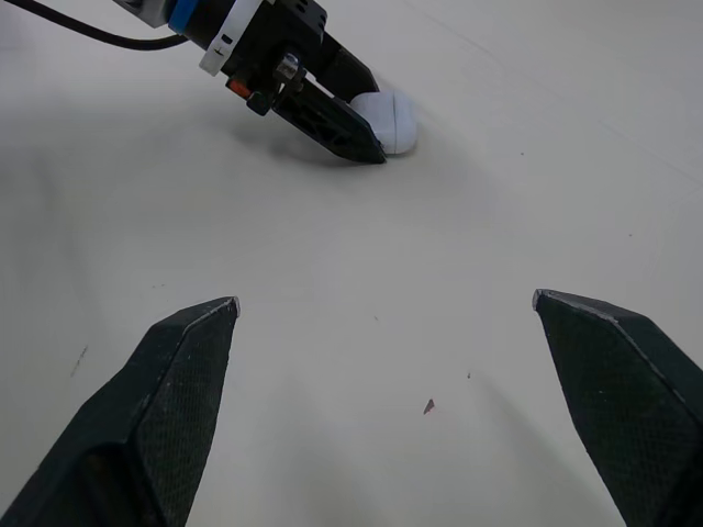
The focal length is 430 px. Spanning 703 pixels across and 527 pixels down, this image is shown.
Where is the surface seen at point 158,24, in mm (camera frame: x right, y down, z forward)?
(-105, -134, 231)

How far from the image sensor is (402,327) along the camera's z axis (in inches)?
8.07

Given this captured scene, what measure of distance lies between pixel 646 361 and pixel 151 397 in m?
0.075

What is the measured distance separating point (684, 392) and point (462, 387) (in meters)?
0.126

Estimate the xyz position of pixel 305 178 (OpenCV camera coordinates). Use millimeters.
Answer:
(-29, -58, 279)

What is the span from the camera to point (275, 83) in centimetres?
23.9

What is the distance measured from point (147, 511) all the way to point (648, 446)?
0.076 m

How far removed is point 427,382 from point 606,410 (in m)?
0.113

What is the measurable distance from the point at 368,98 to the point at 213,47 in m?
0.102

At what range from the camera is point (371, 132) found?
265 mm

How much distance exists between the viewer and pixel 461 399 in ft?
0.583

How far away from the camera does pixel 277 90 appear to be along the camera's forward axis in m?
0.241

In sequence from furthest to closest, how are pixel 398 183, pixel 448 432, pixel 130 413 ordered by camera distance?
1. pixel 398 183
2. pixel 448 432
3. pixel 130 413

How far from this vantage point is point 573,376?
0.087 metres

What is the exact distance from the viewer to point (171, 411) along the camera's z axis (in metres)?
0.066

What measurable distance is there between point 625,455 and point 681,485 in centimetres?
1.1

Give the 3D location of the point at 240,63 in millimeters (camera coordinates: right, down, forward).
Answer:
(-61, -114, 235)

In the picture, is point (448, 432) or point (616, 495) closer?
point (616, 495)

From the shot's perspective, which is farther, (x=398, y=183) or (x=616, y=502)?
(x=398, y=183)

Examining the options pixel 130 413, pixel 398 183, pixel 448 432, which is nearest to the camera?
pixel 130 413

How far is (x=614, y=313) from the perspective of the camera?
0.256 ft

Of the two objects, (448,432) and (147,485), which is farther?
(448,432)

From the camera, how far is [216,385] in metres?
0.090
